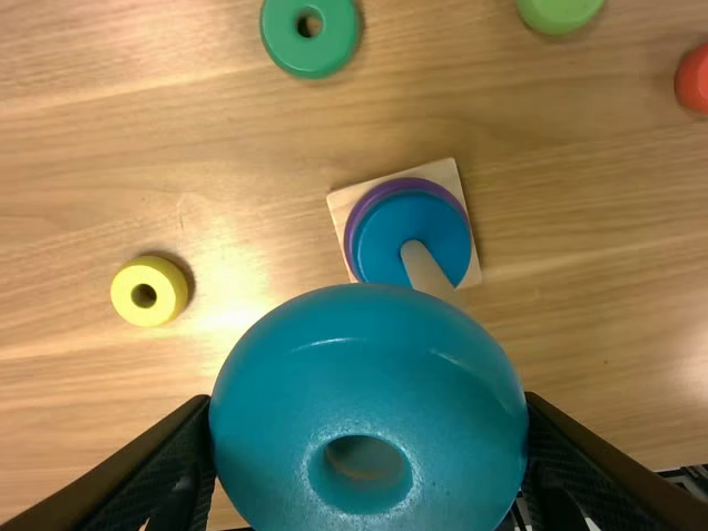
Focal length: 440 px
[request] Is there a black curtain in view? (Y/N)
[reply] N.
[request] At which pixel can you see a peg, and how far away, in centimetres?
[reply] (429,269), 18.6 cm
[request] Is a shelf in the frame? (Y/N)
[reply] N.
